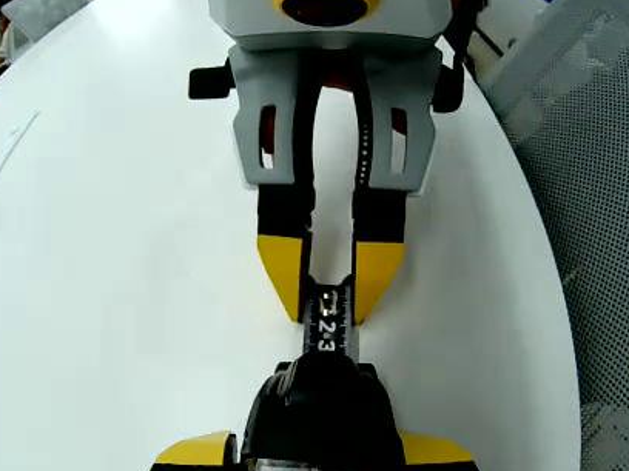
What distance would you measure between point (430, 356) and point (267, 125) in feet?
0.453

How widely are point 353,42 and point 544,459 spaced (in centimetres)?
22.4

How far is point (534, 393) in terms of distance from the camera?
0.138 metres

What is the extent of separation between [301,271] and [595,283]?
0.211 metres

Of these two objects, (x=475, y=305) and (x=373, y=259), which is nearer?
(x=373, y=259)

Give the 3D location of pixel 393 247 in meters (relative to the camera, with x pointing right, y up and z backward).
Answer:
(0.034, -0.005, -0.139)

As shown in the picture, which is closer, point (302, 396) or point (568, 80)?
point (302, 396)

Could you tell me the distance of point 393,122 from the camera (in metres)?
0.128

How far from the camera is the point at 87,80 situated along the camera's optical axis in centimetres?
35.9

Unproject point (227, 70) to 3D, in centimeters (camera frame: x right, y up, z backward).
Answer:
(-4.5, 8.7, -15.2)

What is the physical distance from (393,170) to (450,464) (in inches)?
4.37

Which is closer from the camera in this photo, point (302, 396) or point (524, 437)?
point (302, 396)

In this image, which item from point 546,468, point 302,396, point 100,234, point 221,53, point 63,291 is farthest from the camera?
point 221,53

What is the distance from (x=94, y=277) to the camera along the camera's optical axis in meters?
0.185

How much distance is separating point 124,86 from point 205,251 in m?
0.288

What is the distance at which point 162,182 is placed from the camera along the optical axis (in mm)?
225

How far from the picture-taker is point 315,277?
0.181m

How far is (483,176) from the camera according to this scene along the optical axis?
22.1 centimetres

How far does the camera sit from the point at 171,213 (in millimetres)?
209

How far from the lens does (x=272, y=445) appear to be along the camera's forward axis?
0.237 ft

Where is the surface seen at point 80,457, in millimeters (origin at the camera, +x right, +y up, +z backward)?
(-141, -124, -122)

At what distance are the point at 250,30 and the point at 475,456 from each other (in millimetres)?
209

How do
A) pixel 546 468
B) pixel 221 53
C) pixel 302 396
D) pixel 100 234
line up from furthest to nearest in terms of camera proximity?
pixel 221 53 > pixel 100 234 > pixel 546 468 > pixel 302 396
